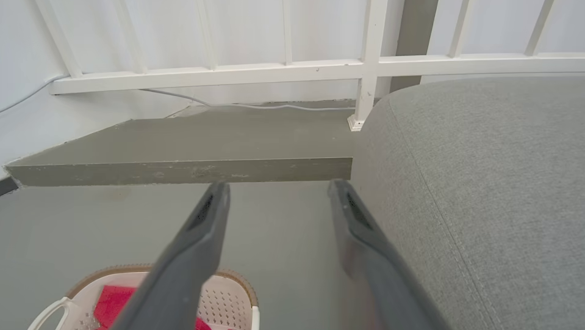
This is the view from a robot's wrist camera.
> the depth at the spot at pixel [466, 180] in cm?
28.6 cm
> Work out how far the spot at pixel [201, 153] is from the camera's viewpoint. Report lengths in cm.
78.6 cm
> How far back from the lens is the spot at pixel [165, 46] in cm?
94.4 cm
> More than 110 cm between the camera and the spot at pixel [198, 3]? Reply YES or NO.
NO
> Is the camera more than 30 cm away from the spot at pixel [58, 262]? Reply YES or NO.
YES
> Depth of the spot at pixel [32, 300] from the viewer in cm?
53.4 cm
> Camera distance of the spot at pixel [465, 66] in cm?
75.9 cm
> If you stretched a string from the spot at pixel [165, 46] straight to the spot at pixel [466, 180], how long would it be in cm?
96.2 cm
